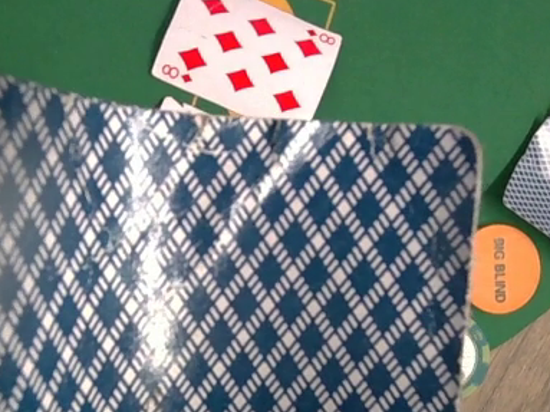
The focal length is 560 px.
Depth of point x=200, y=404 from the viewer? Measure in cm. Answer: 5.2 cm, roughly.
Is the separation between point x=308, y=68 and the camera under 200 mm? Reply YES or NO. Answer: NO
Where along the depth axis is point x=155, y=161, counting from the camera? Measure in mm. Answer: Depth: 51 mm.
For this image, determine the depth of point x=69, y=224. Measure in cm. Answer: 4.9 cm or so.
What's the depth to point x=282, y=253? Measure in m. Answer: About 0.052 m from the camera.
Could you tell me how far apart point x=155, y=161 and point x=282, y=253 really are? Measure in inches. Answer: Looks like 0.6 in.
